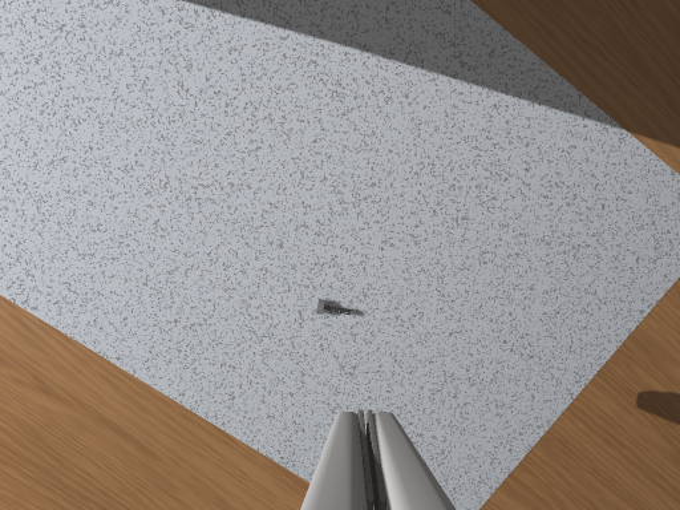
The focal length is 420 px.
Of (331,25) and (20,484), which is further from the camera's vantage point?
(20,484)

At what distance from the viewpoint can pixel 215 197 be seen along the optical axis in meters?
0.20

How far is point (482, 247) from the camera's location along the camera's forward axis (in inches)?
8.04

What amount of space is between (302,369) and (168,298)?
0.08 m

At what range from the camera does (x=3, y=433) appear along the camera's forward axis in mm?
215

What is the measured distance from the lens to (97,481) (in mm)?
221

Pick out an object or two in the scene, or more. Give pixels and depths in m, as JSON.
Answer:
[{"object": "bolt", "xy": [331, 308], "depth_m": 0.203}]

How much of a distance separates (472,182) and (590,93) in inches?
2.64

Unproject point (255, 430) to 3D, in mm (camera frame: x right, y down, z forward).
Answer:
(-44, 92, 218)

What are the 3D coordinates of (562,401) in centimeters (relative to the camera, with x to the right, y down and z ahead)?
(11.8, 7.8, 22.0)

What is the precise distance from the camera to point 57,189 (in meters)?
0.19

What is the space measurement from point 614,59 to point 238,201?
185mm

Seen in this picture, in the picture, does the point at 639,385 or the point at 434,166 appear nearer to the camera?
the point at 434,166

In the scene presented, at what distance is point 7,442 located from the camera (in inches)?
8.50

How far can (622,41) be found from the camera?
0.19m

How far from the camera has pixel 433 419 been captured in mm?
220

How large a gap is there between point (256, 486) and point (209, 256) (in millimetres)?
128
